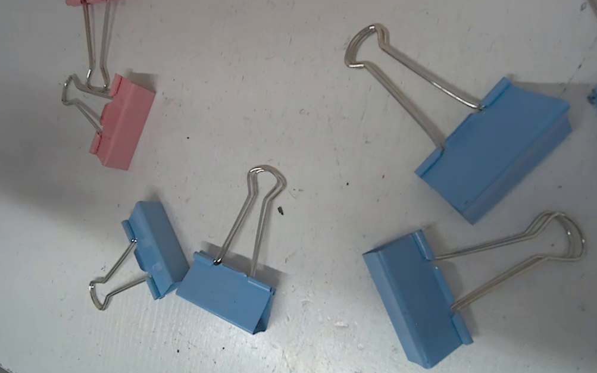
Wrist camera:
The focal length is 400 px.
distance from camera to the spot at pixel <12, 9>:
271 millimetres
the spot at pixel <10, 6> depth (from camera):
272 millimetres
the spot at pixel <66, 184> or the spot at pixel <333, 318> farther away:
the spot at pixel <66, 184>
